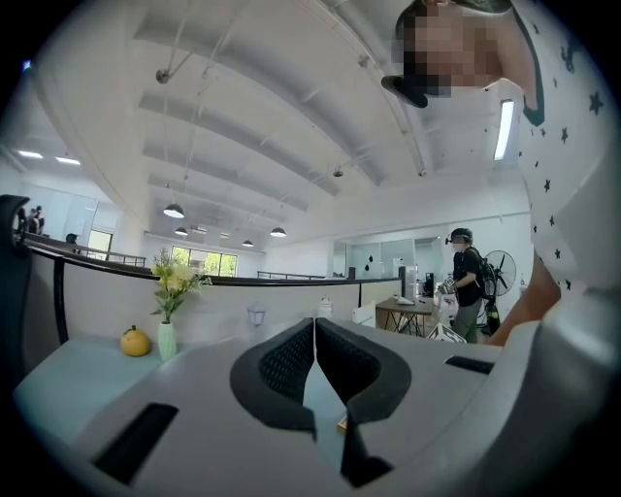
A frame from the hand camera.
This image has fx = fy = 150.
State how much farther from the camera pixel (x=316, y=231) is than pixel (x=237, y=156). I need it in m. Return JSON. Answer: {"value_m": 2.29}
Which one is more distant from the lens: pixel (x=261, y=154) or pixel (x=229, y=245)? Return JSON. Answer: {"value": "pixel (x=229, y=245)"}
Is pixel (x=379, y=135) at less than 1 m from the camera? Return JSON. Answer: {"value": false}
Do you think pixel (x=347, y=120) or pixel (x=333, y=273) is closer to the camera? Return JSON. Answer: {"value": "pixel (x=347, y=120)"}
